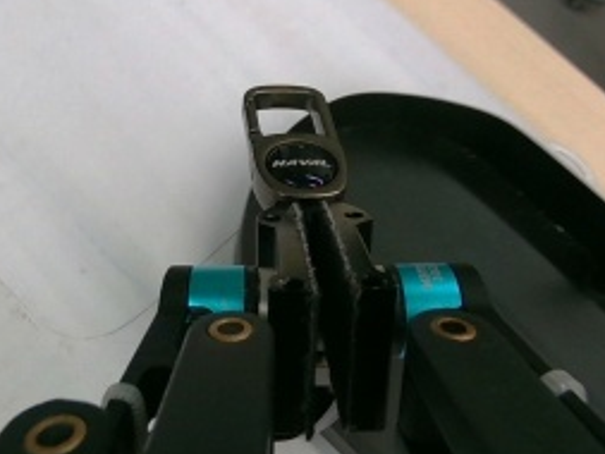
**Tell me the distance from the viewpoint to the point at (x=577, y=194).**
24.4 cm

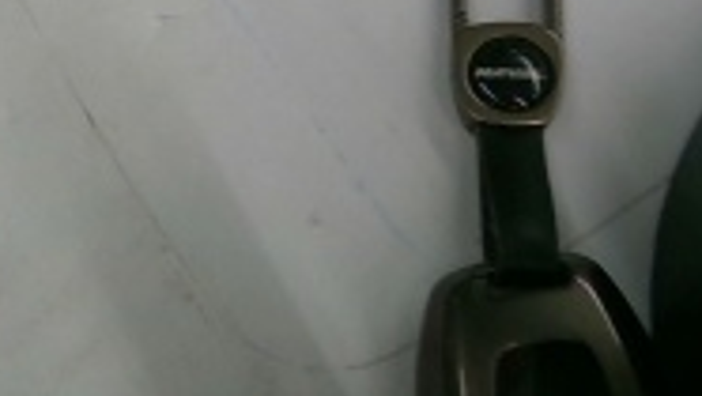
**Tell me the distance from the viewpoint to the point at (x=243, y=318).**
14.9 cm

